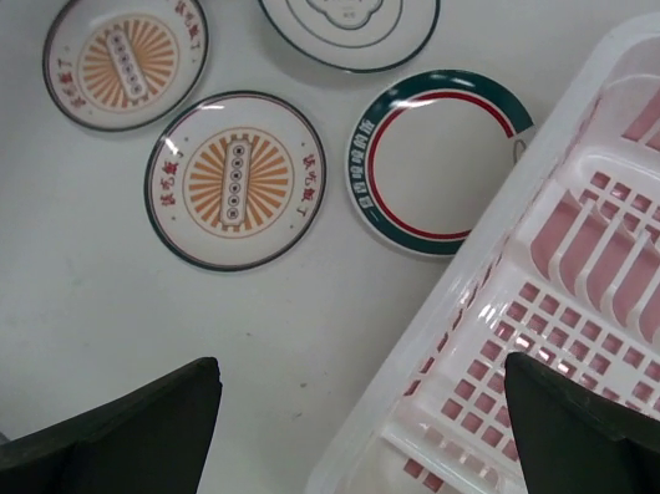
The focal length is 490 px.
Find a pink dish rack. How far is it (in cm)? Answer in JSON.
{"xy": [618, 261], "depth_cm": 37.0}
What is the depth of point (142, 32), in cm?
50.7
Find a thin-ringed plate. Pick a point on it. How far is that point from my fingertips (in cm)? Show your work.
Where the fingertips would meet: at (361, 365), depth ≈ 14.9 cm
Thin-ringed plate: at (235, 171), depth ≈ 47.3 cm
Ahead = object depth - fingertip depth = 47.3 - 14.9 = 32.4 cm
Right of the fingertips ≈ -13.2 cm
Down from the fingertips ≈ -14.6 cm
Distance = sqrt(ahead^2 + right^2 + down^2) = sqrt(32.4^2 + (-13.2)^2 + (-14.6)^2) = 37.9 cm
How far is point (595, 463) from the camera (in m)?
0.086
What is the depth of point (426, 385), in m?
0.409
